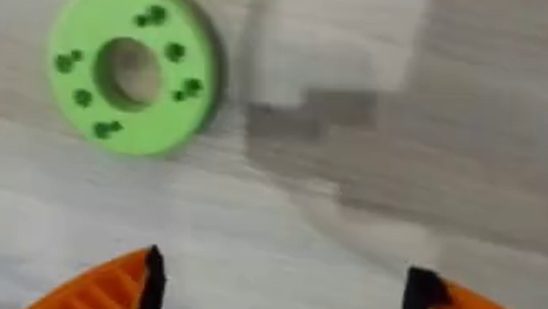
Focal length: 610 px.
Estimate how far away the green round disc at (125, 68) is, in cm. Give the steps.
Physical size ≈ 8.9 cm
Opposite edges: (48, 68), (218, 68)
Size in pixels = 218 - 48 = 170 px
Depth = focal length · physical size / size in pixels = 610 · 8.9 / 170 = 31.9 cm
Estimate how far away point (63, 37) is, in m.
0.306
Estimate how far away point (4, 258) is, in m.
0.400
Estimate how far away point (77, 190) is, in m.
0.367
